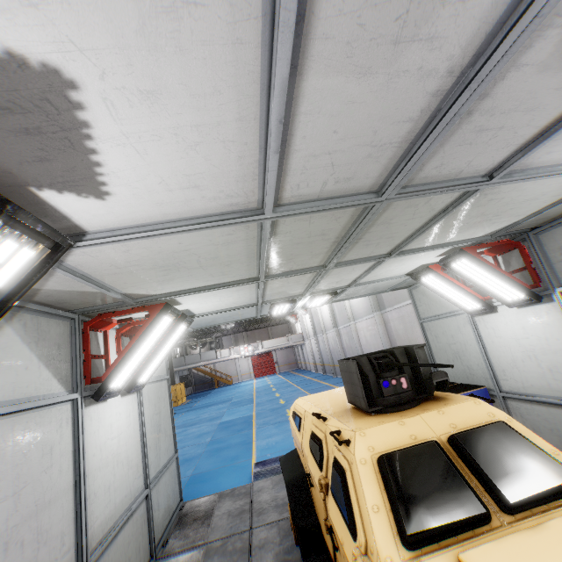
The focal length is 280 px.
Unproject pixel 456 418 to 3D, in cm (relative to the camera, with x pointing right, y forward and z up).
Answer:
(156, 251, -123)

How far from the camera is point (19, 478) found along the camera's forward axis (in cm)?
262

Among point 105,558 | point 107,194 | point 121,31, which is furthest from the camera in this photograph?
point 105,558

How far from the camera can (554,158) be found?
2.56 meters

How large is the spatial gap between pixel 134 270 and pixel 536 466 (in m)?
3.82

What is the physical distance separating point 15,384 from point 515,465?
14.4ft

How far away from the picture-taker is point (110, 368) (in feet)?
13.0

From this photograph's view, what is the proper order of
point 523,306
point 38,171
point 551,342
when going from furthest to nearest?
1. point 523,306
2. point 551,342
3. point 38,171

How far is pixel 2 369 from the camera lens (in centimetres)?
264

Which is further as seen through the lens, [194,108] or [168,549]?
[168,549]

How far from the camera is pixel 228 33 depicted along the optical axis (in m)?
1.04

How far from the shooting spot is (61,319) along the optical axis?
3.61 meters

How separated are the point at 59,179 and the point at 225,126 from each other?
3.16ft

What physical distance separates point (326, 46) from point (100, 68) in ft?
2.91

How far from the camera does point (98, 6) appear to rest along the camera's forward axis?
0.89m

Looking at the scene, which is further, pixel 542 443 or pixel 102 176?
pixel 542 443

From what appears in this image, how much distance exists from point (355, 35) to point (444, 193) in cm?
196

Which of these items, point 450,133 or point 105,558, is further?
point 105,558

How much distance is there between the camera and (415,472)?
2066 mm

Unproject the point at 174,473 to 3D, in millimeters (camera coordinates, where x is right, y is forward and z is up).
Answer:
(-2523, 6645, -4558)

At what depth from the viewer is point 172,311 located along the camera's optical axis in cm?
444

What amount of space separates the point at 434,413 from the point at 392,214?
6.51ft

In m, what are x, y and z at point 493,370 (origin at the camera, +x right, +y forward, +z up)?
(4.71, 6.21, -1.97)
